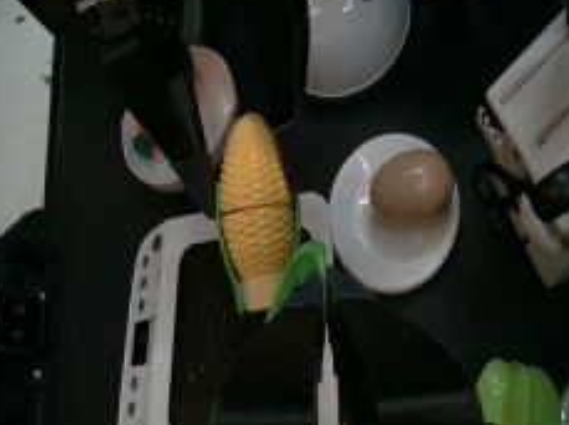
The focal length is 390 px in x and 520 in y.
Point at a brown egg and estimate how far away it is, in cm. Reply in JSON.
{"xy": [418, 182], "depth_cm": 26.0}
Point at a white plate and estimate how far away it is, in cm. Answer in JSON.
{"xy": [386, 259], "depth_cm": 28.3}
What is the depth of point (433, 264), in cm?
27.1
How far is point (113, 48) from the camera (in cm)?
17.2
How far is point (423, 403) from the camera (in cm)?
7.3
